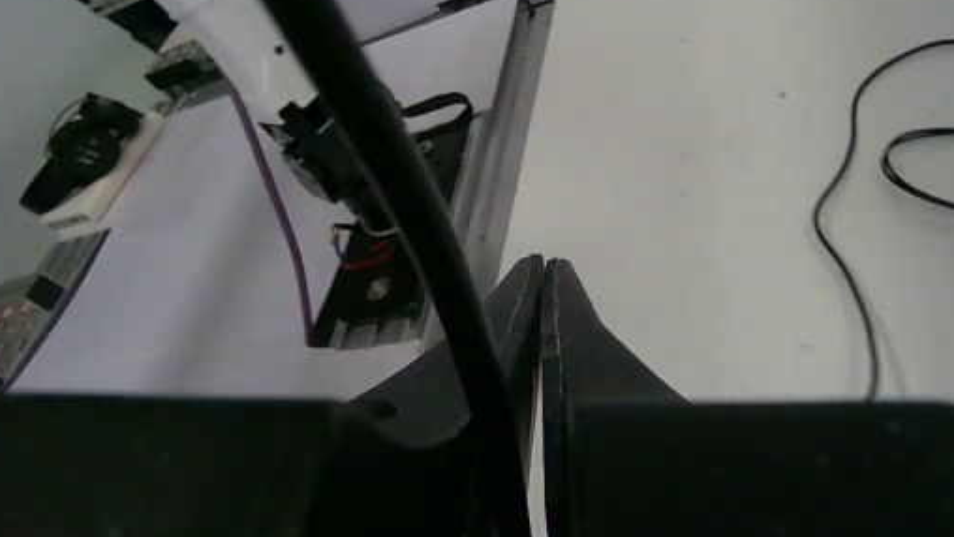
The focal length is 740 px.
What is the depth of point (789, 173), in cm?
46.7
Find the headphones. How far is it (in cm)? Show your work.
Pixel: (89, 134)
Endpoints: (40, 213), (113, 99)
Span in pixels = sqrt((113 - 40)^2 + (213 - 99)^2) = 135 px
True span ≈ 16.0 cm
Depth = focal length * true span / span in pixels = 740 * 16.0 / 135 = 87.7 cm
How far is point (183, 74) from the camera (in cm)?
104.2
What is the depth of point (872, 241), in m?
0.41
